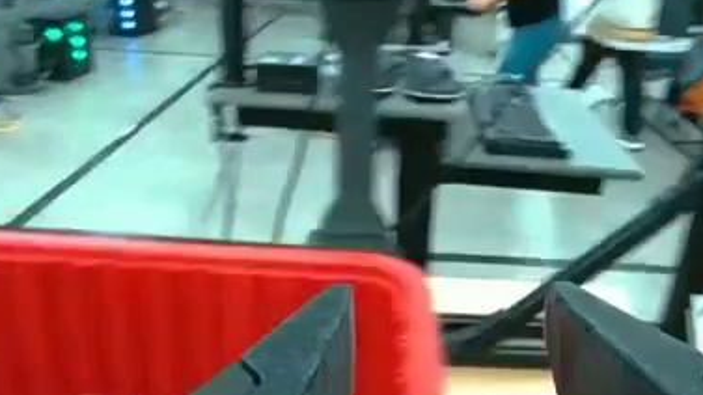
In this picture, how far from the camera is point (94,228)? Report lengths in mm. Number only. 2736
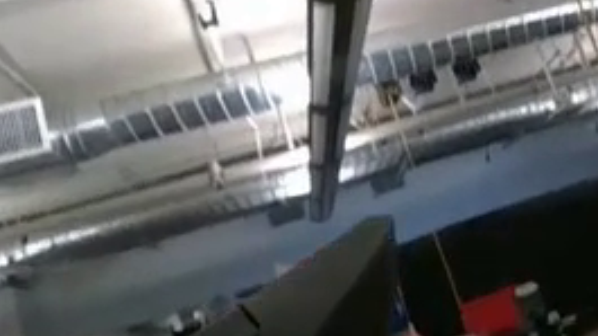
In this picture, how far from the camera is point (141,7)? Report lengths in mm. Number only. 3677
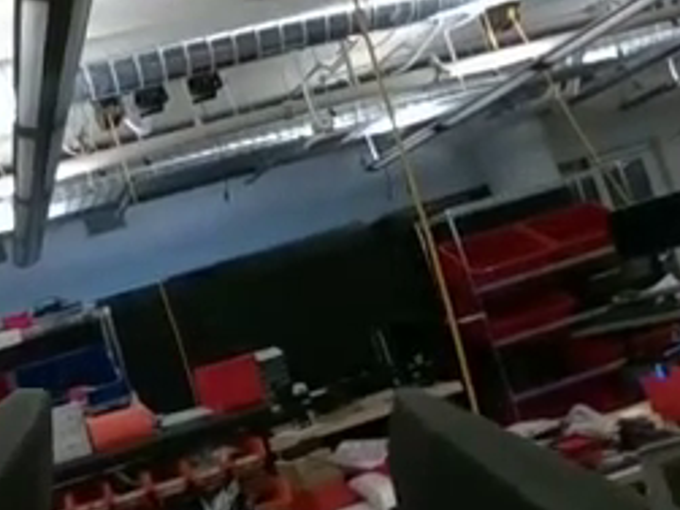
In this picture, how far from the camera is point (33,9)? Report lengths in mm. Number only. 2103
